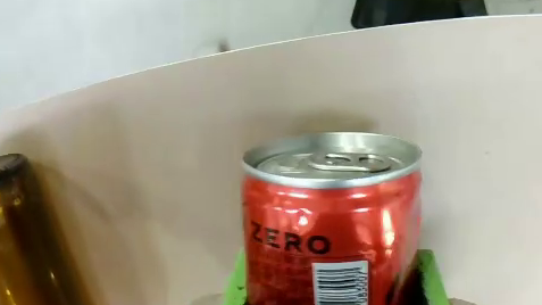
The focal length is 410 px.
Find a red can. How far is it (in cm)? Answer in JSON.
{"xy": [332, 207], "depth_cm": 10.1}
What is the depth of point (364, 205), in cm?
10.2
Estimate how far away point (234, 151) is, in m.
0.142
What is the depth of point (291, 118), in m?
0.141
